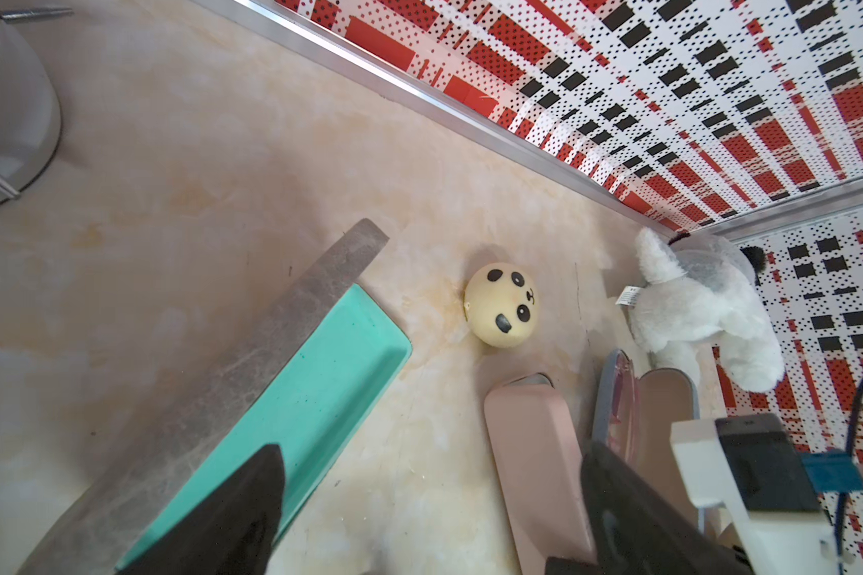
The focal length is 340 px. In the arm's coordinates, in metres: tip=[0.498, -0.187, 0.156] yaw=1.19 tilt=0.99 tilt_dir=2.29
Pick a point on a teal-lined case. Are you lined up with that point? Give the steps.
Teal-lined case: at (307, 388)
Spot straight below the gripper: (298, 434)
Error right in the image ≈ 0.002 m
Error up in the image ≈ 0.024 m
Image right, in the arm's axes = (cos(yaw), sin(yaw)) = (cos(1.19), sin(1.19)) = (0.372, 0.928)
Image up, in the arm's axes = (-sin(yaw), cos(yaw)) = (-0.928, 0.372)
Move = error right × image right + error up × image up = 0.002 × (0.372, 0.928) + 0.024 × (-0.928, 0.372) = (-0.022, 0.011) m
Goal = tip + move = (0.498, -0.187) + (-0.022, 0.011) = (0.476, -0.176) m
Length of the move = √((-0.022)² + 0.011²) = 0.025 m
Lined up (within 0.02 m)? 0.025 ≥ 0.02, so no
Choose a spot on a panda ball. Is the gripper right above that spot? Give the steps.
Panda ball: at (503, 304)
Spot straight below the gripper: (298, 434)
Error right in the image ≈ 0.135 m
Error up in the image ≈ 0.084 m
Image right, in the arm's axes = (cos(yaw), sin(yaw)) = (cos(1.19), sin(1.19)) = (0.372, 0.928)
Image up, in the arm's axes = (-sin(yaw), cos(yaw)) = (-0.928, 0.372)
Move = error right × image right + error up × image up = 0.135 × (0.372, 0.928) + 0.084 × (-0.928, 0.372) = (-0.028, 0.157) m
Goal = tip + move = (0.498, -0.187) + (-0.028, 0.157) = (0.470, -0.030) m
Length of the move = √((-0.028)² + 0.157²) = 0.159 m
Lined up (within 0.02 m)? 0.159 ≥ 0.02, so no
